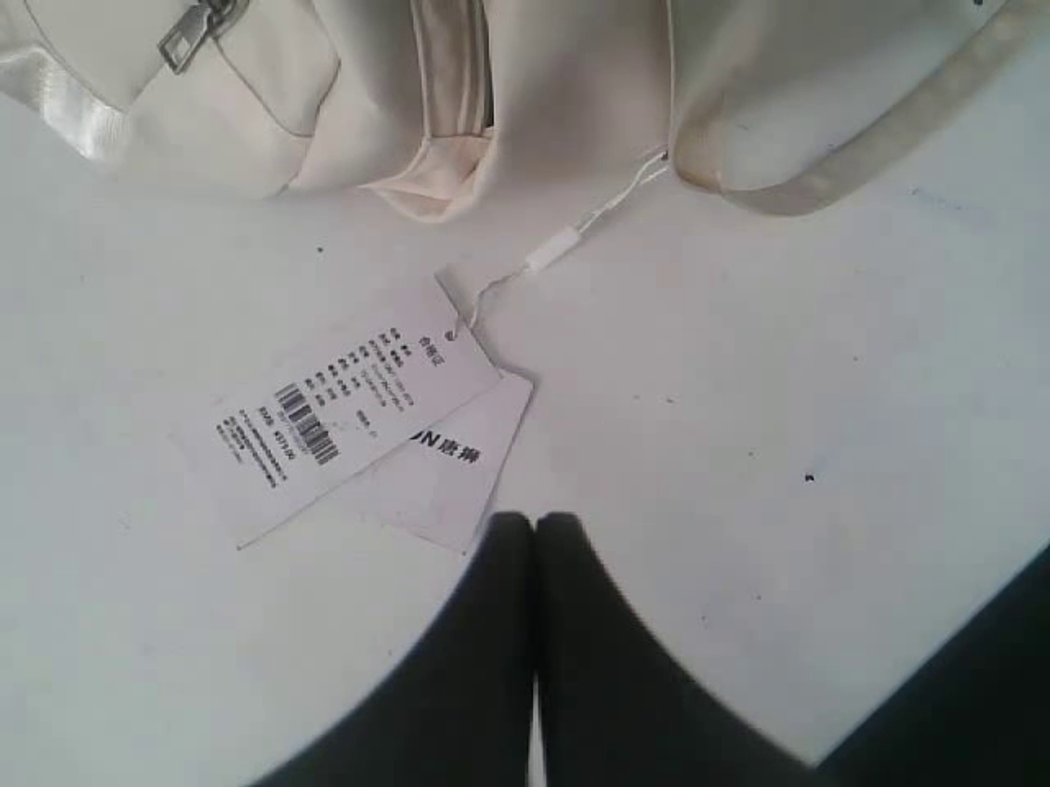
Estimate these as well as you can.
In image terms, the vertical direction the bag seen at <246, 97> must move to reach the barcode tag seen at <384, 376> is down.
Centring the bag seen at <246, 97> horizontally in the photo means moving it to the right.
